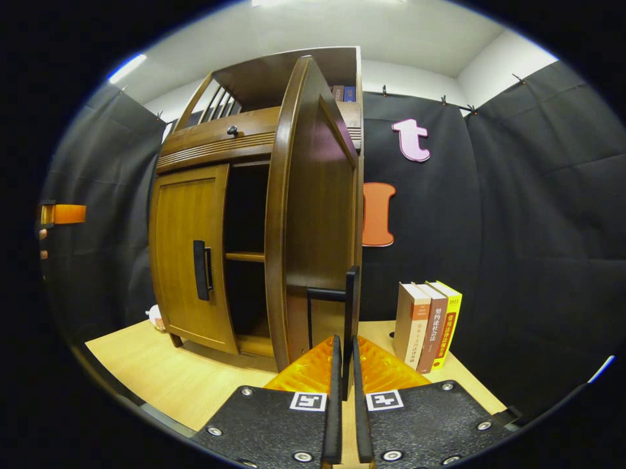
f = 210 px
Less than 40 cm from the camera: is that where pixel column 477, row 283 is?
no
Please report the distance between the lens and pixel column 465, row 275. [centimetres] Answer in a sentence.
The camera's distance to pixel column 465, row 275 comes out to 82.4 cm.
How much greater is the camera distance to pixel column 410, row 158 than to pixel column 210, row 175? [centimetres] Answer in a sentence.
Compared with pixel column 210, row 175, pixel column 410, row 158 is farther from the lens by 45.9 cm.
